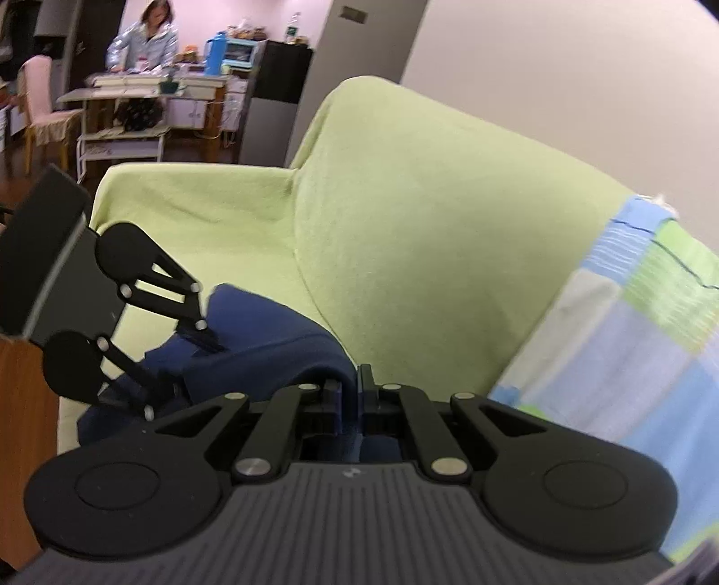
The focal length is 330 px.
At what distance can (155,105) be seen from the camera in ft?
6.52

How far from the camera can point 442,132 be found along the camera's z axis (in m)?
0.42

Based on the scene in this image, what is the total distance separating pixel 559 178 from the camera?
0.970 ft

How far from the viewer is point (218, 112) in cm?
231.4

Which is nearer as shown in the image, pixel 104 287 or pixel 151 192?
pixel 104 287

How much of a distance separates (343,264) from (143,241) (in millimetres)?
389

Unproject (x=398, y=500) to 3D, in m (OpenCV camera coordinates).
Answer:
(0.006, 0.033, 0.049)

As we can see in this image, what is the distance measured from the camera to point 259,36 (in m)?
2.47

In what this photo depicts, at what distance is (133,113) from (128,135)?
0.650 ft

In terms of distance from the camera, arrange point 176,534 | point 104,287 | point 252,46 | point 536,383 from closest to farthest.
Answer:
1. point 176,534
2. point 104,287
3. point 536,383
4. point 252,46

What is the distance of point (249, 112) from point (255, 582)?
2.27 meters

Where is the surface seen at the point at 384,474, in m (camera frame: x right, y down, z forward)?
(0.004, 0.032, 0.057)

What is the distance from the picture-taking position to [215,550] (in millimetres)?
36

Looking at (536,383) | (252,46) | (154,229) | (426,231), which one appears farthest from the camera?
(252,46)

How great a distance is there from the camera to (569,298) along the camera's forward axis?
25.4 centimetres

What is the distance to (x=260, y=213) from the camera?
32.96 inches

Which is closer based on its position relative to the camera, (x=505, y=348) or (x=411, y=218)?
(x=505, y=348)

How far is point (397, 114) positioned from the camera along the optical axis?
0.49 metres

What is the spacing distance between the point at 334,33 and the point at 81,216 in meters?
1.82

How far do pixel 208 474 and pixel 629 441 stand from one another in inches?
12.12

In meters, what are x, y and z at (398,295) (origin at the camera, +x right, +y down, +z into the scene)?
(0.050, -0.009, 0.460)

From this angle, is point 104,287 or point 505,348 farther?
point 505,348

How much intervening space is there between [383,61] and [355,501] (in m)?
1.96
